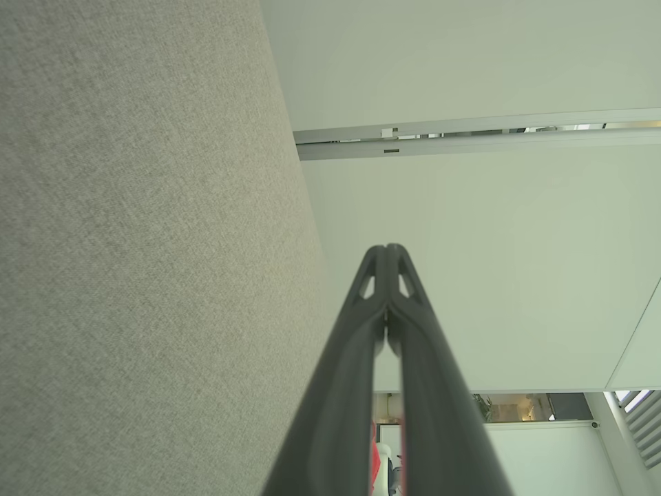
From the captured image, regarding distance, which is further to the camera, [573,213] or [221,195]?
[573,213]

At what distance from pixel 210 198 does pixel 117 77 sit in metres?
0.092

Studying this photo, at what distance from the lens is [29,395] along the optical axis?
14.5 centimetres

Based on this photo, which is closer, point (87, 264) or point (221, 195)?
point (87, 264)

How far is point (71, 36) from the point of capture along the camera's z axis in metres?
0.151

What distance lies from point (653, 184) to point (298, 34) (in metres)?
0.812

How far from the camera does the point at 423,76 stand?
637 mm

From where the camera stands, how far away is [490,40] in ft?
1.879

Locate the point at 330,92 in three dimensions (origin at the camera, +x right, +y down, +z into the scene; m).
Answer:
(0.002, -0.325, 0.693)

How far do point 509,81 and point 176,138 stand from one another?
0.643 meters

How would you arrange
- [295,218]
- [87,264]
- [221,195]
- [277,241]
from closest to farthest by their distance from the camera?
[87,264] < [221,195] < [277,241] < [295,218]

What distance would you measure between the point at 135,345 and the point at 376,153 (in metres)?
0.654

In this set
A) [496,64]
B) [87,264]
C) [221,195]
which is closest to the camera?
[87,264]

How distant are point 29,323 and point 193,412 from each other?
0.409 ft

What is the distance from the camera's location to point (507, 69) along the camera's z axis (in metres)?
0.594

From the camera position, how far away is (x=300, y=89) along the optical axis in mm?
701

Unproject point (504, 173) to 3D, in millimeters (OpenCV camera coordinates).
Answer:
(390, -167, 707)

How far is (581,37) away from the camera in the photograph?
0.522 meters

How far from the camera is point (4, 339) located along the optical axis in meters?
0.136

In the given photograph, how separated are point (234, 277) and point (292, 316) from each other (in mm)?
137

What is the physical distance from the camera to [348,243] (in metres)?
0.916

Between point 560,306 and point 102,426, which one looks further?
point 560,306

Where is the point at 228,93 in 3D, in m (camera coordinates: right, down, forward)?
(-0.081, -0.124, 0.274)
